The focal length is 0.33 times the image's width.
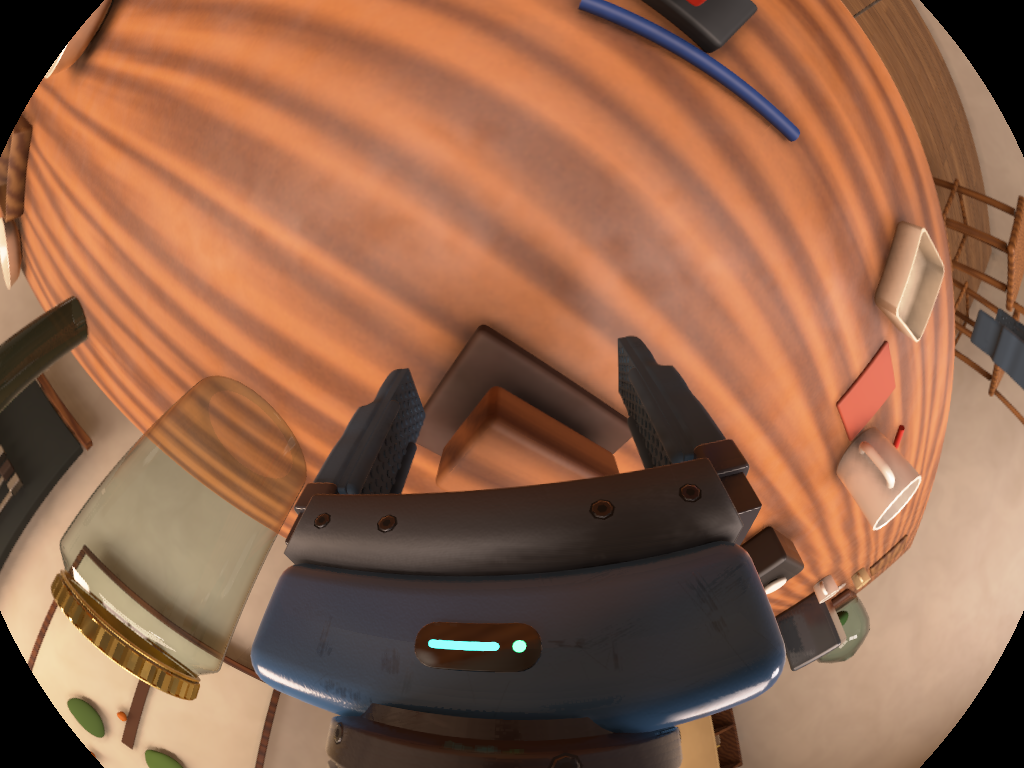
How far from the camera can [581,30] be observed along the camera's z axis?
0.348 ft

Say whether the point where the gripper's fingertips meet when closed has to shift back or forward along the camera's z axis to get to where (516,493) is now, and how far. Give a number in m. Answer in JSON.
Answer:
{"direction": "back", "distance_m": 0.088}

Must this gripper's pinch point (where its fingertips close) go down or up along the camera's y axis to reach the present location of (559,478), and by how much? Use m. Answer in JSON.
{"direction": "down", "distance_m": 0.051}

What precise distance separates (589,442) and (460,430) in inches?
2.93

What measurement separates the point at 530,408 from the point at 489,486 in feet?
0.153

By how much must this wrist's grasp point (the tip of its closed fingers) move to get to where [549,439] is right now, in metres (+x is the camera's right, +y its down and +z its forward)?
(0.017, 0.030, 0.013)

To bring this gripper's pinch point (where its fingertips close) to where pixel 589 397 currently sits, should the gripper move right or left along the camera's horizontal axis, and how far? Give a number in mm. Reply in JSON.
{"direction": "right", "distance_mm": 48}

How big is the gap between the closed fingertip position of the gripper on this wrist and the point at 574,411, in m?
0.072

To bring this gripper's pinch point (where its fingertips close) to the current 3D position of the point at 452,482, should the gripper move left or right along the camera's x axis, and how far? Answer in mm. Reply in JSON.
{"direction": "left", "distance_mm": 33}

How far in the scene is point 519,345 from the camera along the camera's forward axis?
208 mm

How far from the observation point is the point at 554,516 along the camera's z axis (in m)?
0.059

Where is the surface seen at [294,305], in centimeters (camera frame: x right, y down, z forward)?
(-14.7, -5.3, 19.2)

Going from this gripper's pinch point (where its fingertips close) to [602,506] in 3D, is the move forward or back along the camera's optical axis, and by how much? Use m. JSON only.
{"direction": "back", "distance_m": 0.095}

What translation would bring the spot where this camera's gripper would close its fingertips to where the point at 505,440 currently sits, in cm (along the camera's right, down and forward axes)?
(-0.4, 2.9, 0.1)

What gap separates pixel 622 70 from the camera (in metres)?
0.118

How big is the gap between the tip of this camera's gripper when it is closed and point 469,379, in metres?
0.054

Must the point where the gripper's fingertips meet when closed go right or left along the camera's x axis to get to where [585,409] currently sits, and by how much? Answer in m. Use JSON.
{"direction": "right", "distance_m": 0.045}

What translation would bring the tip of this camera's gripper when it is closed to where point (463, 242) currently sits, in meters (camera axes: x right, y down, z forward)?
(-0.028, -0.076, 0.021)

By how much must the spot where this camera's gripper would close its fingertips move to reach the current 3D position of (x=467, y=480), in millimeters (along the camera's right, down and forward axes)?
(-25, 53, 16)

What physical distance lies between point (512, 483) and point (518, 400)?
1.72 inches
